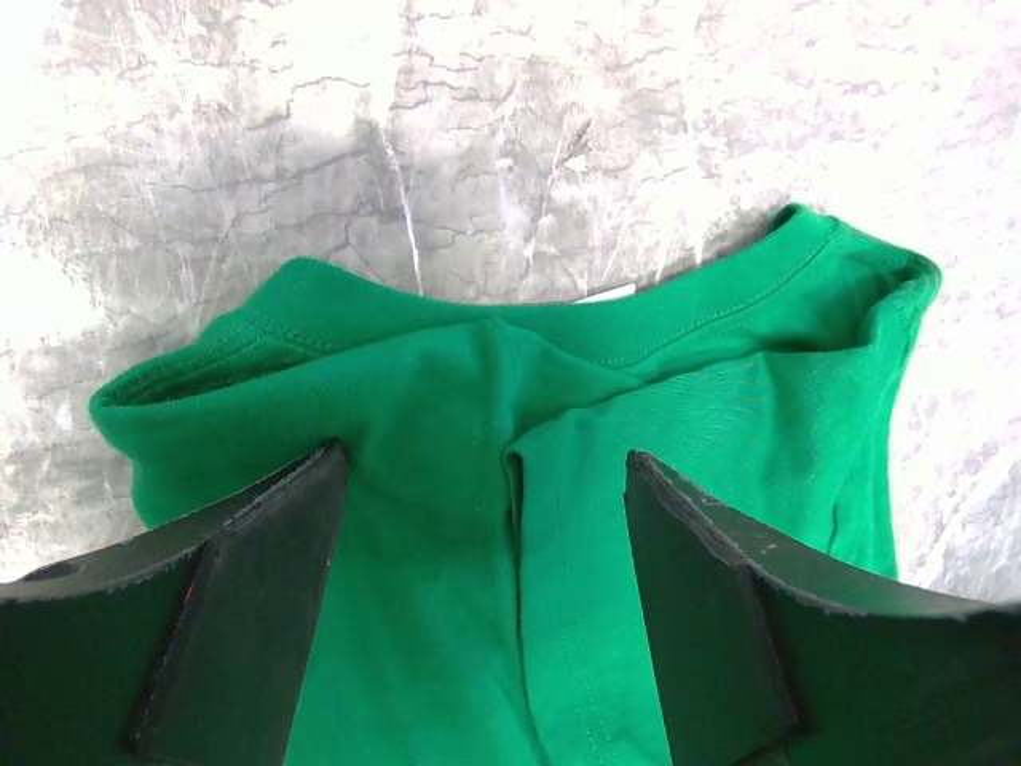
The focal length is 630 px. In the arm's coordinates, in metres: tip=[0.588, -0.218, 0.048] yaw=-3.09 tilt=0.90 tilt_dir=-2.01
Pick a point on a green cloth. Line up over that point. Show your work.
Green cloth: at (480, 639)
Going straight down, the gripper lands at: (442, 443)
Error right in the picture: about 0.014 m
Error up in the picture: about -0.063 m
Picture right, in the arm's axes = (cos(yaw), sin(yaw)) = (cos(-3.09), sin(-3.09)) = (-0.999, -0.052)
Picture up, in the arm's axes = (-sin(yaw), cos(yaw)) = (0.052, -0.999)
Move = error right * picture right + error up * picture up = 0.014 * (-0.999, -0.052) + (-0.063) * (0.052, -0.999) = (-0.017, 0.062) m
Goal = tip + move = (0.588, -0.218) + (-0.017, 0.062) = (0.571, -0.156) m
Length of the move = sqrt((-0.017)^2 + 0.062^2) = 0.064 m
Lined up already (within 0.02 m)? 0.064 >= 0.02, so no
